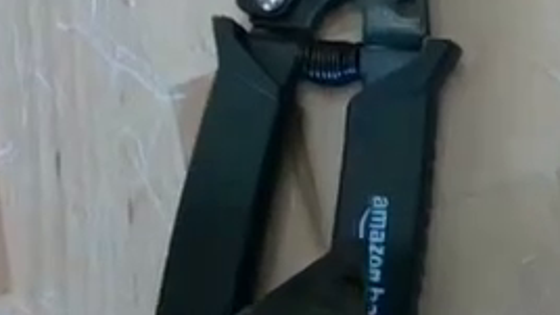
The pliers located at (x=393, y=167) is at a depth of 5 in.
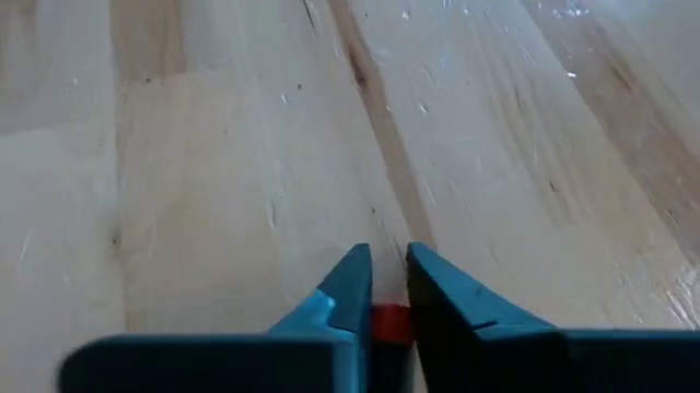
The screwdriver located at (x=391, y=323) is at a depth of 4 in.
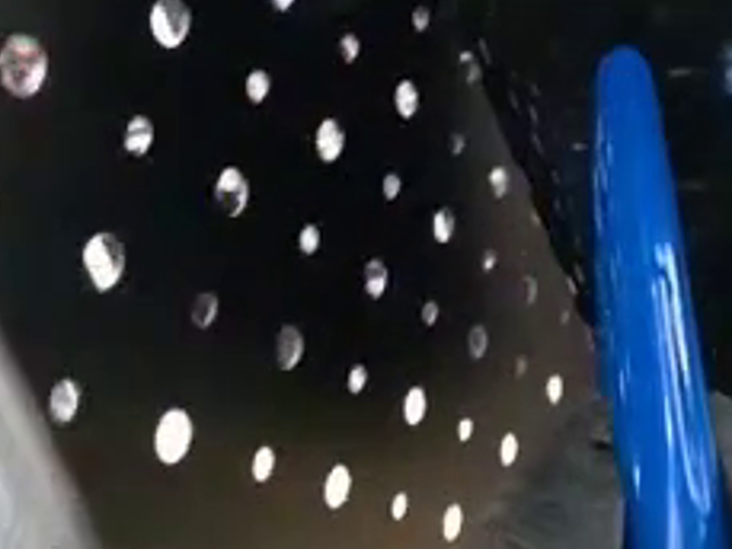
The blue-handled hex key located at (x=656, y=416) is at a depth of 3 in.
